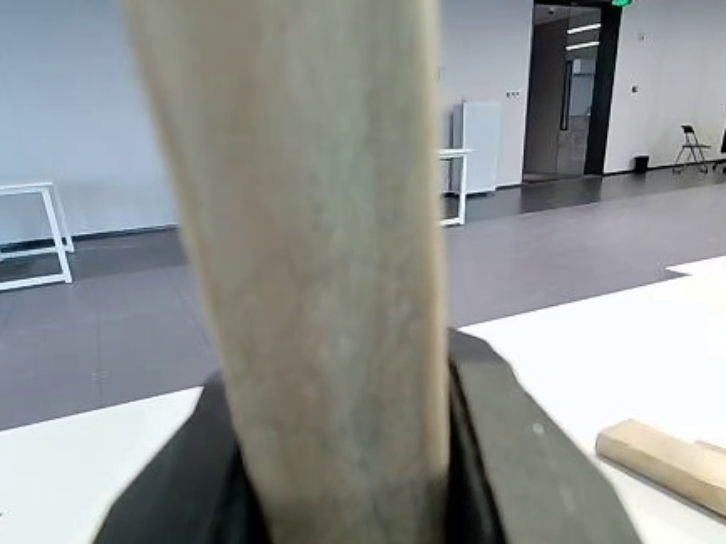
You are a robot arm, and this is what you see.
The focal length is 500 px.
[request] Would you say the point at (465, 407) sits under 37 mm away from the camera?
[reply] no
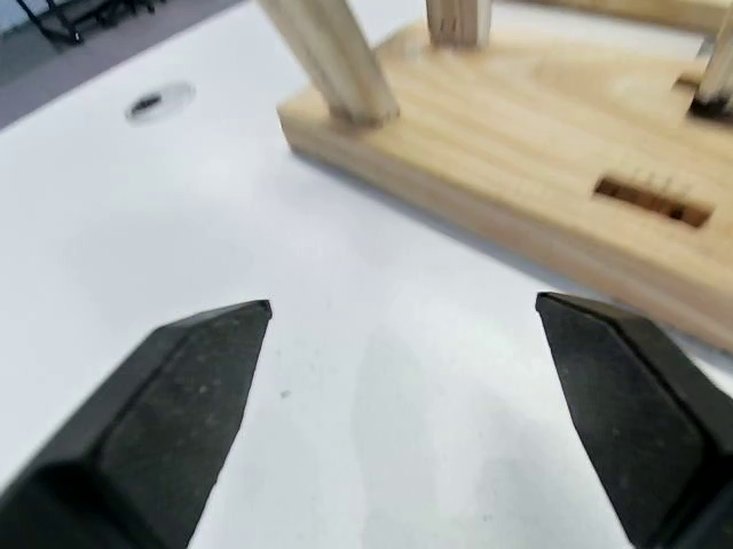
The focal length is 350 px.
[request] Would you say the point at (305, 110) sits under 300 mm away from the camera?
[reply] yes
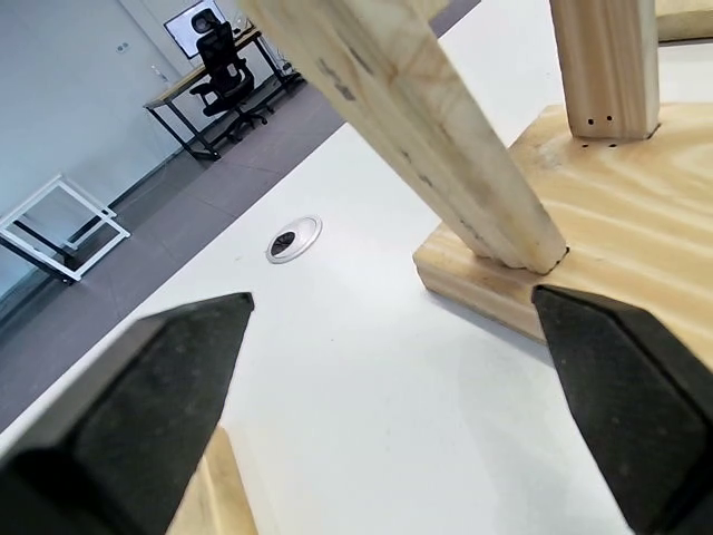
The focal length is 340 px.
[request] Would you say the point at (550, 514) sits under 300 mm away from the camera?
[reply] yes
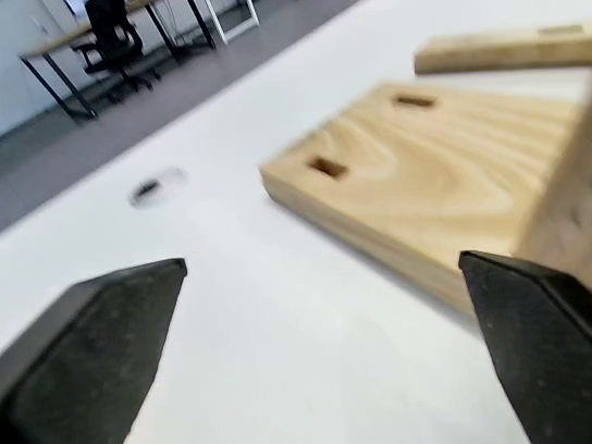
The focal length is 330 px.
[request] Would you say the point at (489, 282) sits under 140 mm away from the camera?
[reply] yes
